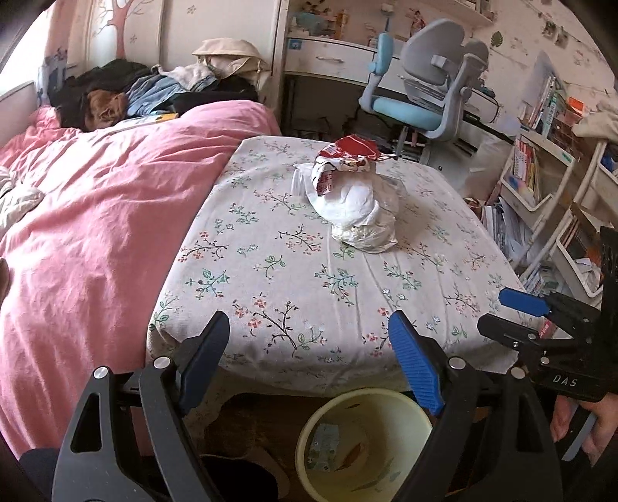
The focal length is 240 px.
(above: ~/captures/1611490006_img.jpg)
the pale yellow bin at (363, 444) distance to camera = 0.417m
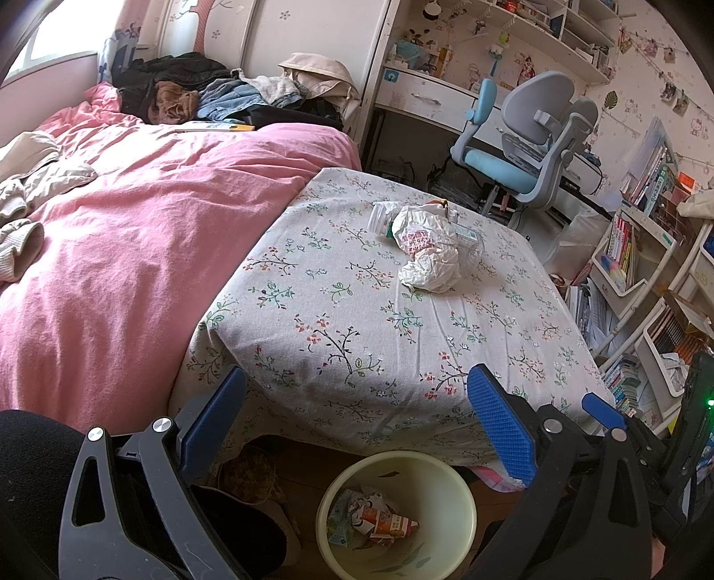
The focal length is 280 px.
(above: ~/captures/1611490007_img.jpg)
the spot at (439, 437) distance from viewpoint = 0.280m
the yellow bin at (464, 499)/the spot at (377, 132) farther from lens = The spot at (377, 132)
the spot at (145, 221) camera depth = 0.251m
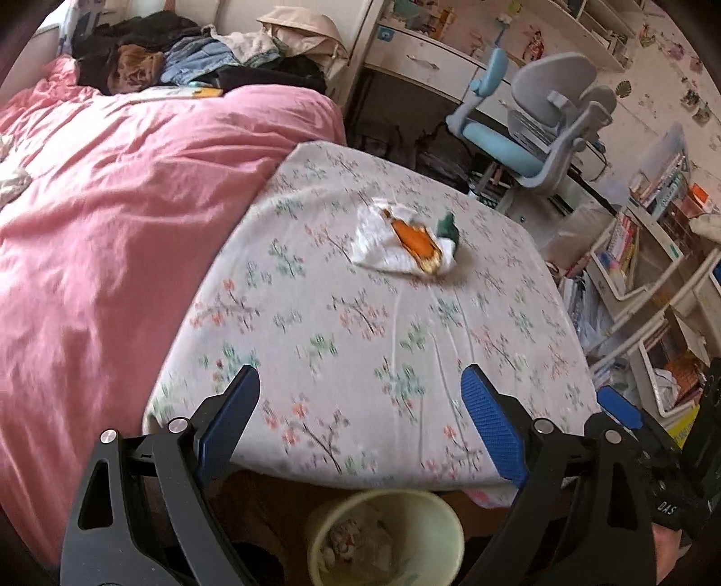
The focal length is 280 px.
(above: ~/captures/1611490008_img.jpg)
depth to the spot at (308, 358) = 0.204m
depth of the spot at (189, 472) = 0.050m
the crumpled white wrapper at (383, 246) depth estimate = 0.295m
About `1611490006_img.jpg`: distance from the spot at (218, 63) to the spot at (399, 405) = 1.308m
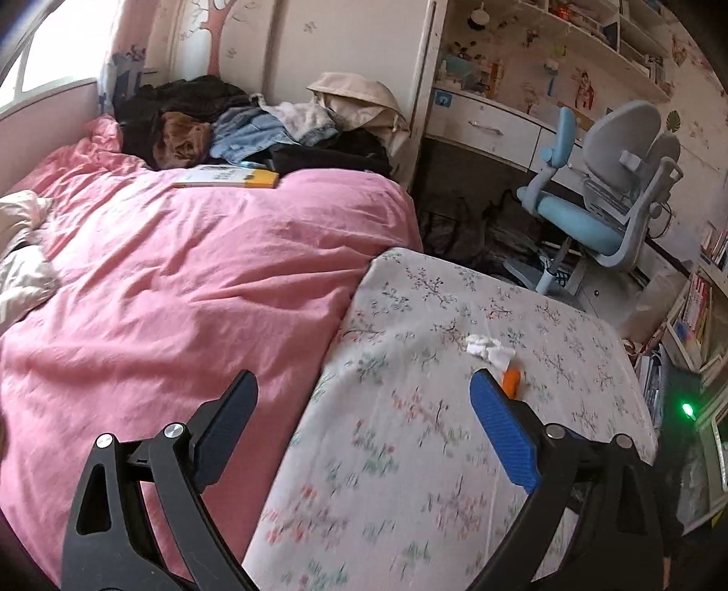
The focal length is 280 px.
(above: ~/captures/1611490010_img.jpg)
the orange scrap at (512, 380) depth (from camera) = 0.267m
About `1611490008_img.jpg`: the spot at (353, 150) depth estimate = 0.466m
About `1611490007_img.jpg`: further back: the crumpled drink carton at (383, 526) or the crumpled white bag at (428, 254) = The crumpled drink carton
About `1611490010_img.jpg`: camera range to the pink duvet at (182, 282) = 0.268m
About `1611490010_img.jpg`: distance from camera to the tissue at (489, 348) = 0.307m
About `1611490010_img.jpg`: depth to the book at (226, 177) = 0.546m
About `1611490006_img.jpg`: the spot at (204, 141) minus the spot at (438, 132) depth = -0.296m
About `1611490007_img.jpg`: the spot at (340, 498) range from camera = 0.417m
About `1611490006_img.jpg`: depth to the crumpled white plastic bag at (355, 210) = 0.273m
